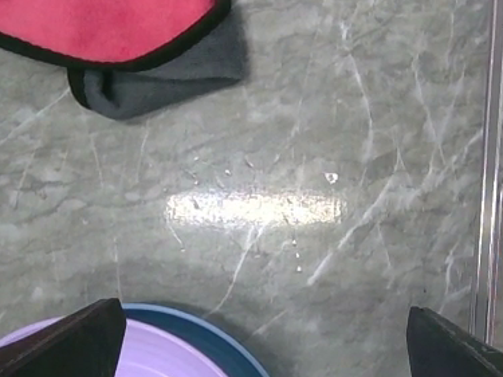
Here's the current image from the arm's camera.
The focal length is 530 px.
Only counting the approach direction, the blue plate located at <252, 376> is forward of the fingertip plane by 2 in.
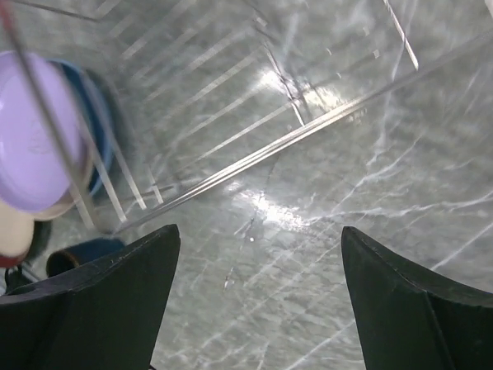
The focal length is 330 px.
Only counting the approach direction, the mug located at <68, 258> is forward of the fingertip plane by 4 in.
